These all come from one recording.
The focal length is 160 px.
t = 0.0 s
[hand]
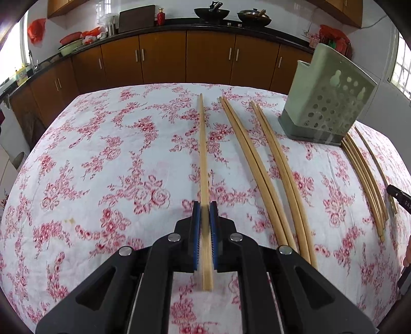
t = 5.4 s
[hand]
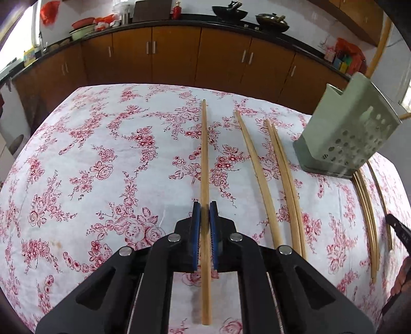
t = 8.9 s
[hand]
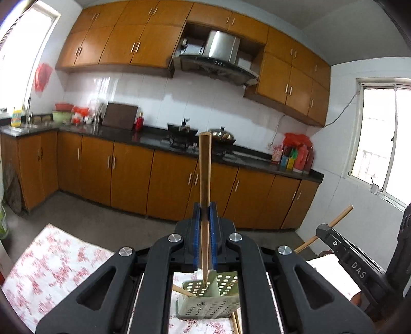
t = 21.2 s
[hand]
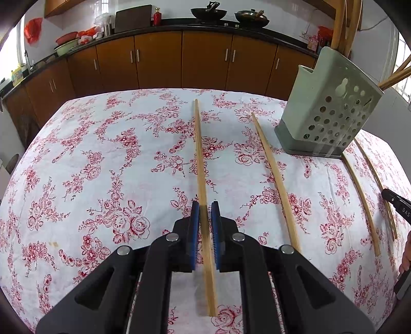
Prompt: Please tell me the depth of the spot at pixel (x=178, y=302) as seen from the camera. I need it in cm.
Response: approx. 7.9 cm

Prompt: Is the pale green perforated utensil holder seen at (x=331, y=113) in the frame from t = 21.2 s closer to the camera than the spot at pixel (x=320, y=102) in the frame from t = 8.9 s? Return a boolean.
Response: true

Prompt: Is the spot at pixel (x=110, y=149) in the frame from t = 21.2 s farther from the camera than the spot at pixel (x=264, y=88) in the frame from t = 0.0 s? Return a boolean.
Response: false

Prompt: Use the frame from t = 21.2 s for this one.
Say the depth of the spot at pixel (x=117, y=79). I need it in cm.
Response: approx. 106.0 cm

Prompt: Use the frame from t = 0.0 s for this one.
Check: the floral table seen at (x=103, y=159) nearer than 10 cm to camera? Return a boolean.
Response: false

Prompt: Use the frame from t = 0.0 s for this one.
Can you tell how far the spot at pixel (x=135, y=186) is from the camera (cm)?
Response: approx. 13.6 cm

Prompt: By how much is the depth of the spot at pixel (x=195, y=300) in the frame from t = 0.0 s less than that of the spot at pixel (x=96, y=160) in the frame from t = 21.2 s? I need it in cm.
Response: 6.8 cm

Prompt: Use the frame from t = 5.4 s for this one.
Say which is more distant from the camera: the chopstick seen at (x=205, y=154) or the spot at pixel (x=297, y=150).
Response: the spot at pixel (x=297, y=150)

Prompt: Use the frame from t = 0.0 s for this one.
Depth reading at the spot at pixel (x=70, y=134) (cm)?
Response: approx. 17.6 cm

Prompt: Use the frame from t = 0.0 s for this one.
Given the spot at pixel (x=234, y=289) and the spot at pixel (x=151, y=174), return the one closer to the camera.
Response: the spot at pixel (x=234, y=289)

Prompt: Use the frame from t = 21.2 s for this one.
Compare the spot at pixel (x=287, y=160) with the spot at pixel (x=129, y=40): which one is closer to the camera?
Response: the spot at pixel (x=287, y=160)

